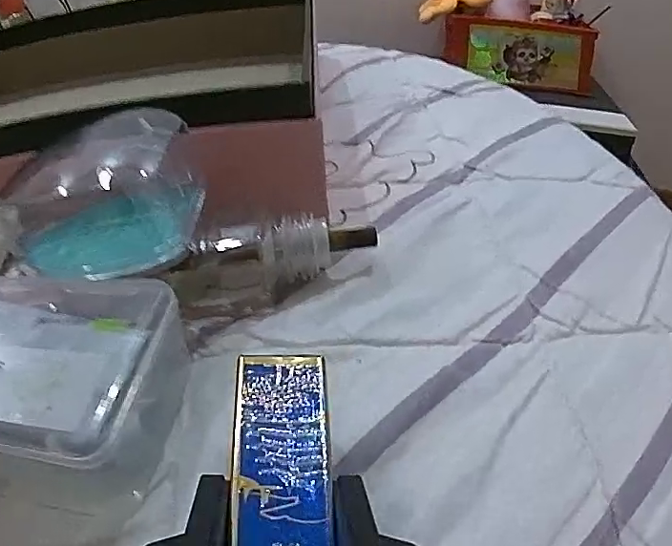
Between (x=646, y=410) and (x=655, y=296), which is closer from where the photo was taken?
(x=646, y=410)

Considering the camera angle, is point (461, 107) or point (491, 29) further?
point (491, 29)

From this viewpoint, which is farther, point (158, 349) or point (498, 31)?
point (498, 31)

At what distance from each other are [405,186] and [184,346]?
0.123 metres

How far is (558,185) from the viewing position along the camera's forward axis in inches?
9.63

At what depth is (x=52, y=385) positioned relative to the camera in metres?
0.123

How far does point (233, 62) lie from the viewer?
387mm

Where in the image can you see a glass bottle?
(287, 257)

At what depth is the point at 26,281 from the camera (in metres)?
0.158

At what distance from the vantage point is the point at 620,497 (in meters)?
0.126

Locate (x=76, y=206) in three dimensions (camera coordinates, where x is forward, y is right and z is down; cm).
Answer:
(17.8, -8.3, -2.3)

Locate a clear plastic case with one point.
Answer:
(30, 362)

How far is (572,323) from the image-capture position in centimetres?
17.7

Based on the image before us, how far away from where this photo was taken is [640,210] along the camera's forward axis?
0.763ft

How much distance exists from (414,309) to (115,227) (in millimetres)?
96

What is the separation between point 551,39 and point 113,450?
4.145 feet

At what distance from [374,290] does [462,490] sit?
0.253 feet

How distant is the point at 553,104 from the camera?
1144mm

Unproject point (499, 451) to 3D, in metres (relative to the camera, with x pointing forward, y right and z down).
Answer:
(0.139, 0.042, 0.044)
